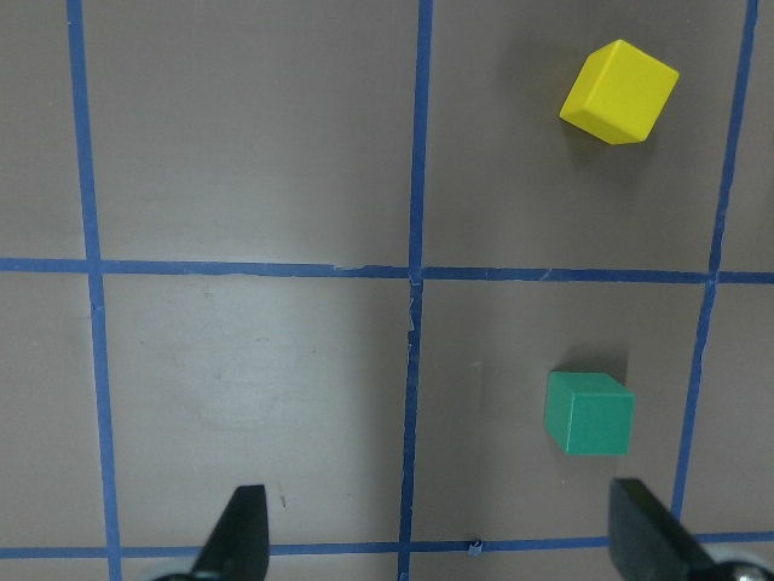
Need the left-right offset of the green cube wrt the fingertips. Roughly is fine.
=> Right by 14 cm.
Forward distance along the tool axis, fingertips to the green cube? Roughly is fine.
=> 25 cm.
